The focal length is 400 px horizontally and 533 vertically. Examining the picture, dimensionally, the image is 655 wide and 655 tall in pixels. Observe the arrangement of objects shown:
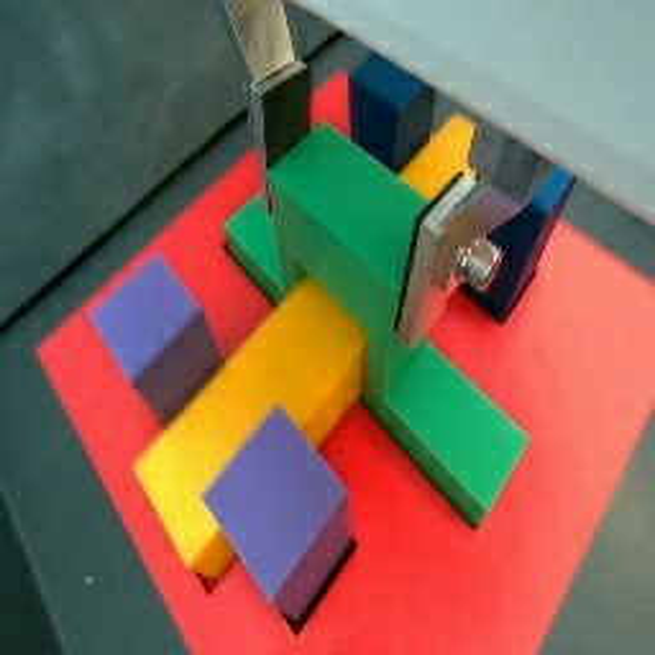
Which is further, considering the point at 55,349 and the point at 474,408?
the point at 55,349

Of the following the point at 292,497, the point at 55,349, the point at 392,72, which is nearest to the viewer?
the point at 292,497

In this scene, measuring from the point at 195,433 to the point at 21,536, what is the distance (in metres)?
0.153

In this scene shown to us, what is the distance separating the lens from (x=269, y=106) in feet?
0.449

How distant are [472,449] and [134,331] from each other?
0.428 ft

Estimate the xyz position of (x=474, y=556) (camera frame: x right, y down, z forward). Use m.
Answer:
(0.058, 0.064, 0.150)

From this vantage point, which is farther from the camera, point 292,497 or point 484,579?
point 484,579

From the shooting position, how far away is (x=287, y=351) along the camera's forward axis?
0.524 ft

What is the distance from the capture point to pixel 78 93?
28.9 cm

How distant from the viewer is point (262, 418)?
149 mm

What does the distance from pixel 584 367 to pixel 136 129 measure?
0.319 metres

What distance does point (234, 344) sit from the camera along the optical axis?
0.197 m

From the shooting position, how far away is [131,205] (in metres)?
0.312

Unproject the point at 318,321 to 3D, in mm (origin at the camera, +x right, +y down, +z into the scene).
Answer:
(0, -3, 164)

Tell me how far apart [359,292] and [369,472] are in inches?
2.37

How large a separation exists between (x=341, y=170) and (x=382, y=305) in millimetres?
43

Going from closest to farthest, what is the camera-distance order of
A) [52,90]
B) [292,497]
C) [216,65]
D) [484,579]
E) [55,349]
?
[292,497] → [484,579] → [55,349] → [52,90] → [216,65]

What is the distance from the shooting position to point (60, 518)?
22.4cm

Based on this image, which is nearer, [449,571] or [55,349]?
[449,571]

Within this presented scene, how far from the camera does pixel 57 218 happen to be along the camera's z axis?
0.289 m

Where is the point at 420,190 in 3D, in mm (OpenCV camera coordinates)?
(48, -50, 189)

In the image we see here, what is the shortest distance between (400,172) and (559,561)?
0.144 m

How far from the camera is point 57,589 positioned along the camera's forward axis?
20.9cm
